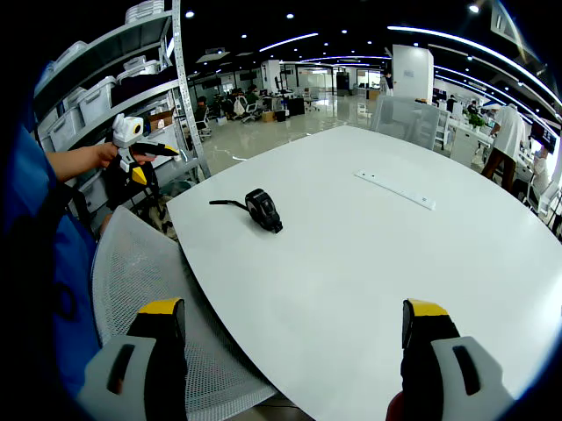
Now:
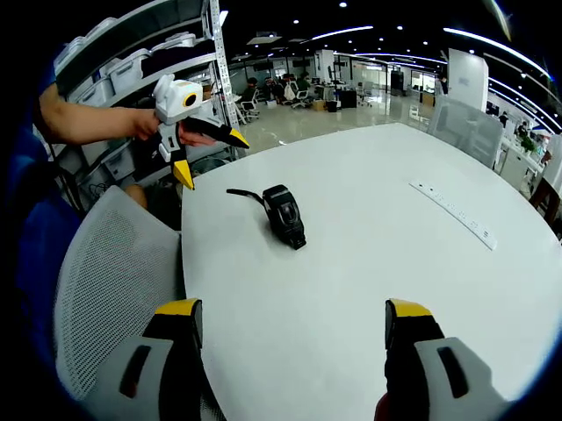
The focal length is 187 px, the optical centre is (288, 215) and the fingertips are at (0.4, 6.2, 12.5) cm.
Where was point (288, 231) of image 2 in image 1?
[269, 220]
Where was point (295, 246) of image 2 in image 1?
[276, 230]
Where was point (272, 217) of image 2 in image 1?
[255, 213]
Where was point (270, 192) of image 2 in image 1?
[252, 194]
